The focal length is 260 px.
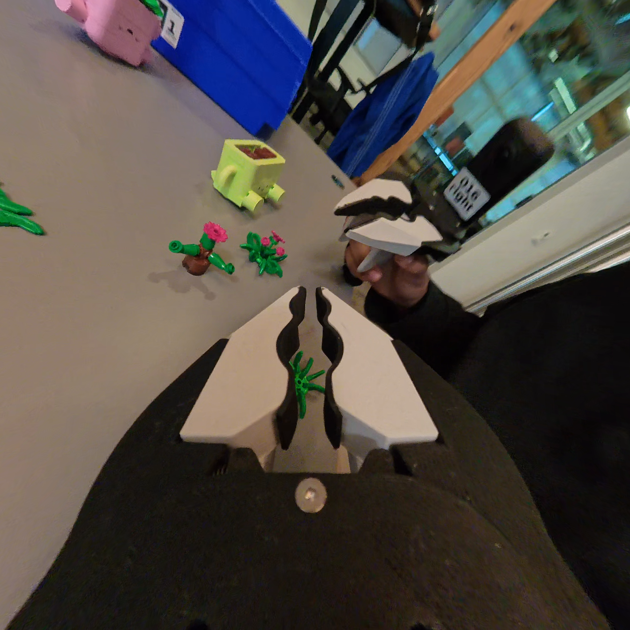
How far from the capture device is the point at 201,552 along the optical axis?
0.043 metres

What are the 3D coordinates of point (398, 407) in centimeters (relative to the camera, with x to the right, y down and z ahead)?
(2.3, 2.5, 7.1)

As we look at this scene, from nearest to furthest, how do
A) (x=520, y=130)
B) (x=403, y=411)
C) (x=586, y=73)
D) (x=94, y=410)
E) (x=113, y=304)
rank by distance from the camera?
1. (x=403, y=411)
2. (x=94, y=410)
3. (x=113, y=304)
4. (x=520, y=130)
5. (x=586, y=73)

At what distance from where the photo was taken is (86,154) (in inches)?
6.82

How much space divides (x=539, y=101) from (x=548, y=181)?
1.292 m

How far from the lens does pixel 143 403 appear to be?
0.127 m

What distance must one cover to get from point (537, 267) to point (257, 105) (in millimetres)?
3280

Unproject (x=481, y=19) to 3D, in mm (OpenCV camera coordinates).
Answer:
(2384, -4226, 3784)

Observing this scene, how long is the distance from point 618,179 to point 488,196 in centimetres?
310.1

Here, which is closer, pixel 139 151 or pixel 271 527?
pixel 271 527

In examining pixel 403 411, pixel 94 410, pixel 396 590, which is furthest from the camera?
pixel 94 410

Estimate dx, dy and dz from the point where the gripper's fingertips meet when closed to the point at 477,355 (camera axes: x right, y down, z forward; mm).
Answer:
(173, 57, 129)

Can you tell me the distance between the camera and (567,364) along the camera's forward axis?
0.235 metres

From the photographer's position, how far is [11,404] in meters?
0.100

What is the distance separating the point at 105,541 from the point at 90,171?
209mm

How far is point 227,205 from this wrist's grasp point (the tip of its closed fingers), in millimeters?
152

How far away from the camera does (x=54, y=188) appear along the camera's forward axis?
14.9cm

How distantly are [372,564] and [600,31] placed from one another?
4685mm

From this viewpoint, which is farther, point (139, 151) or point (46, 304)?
point (139, 151)

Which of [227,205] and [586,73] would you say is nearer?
[227,205]

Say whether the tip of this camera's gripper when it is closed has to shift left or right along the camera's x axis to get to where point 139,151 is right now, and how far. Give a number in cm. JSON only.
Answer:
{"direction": "left", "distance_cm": 13.7}

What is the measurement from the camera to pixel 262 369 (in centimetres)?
8.3

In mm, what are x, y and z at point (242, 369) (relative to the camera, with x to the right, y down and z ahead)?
(-23, 17, 83)

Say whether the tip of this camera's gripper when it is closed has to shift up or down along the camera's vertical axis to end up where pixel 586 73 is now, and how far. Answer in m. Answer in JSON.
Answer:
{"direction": "up", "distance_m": 2.950}

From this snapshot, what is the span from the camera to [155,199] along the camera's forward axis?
193 mm

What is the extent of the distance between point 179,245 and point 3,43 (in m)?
0.185

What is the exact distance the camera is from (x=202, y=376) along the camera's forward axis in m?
0.080
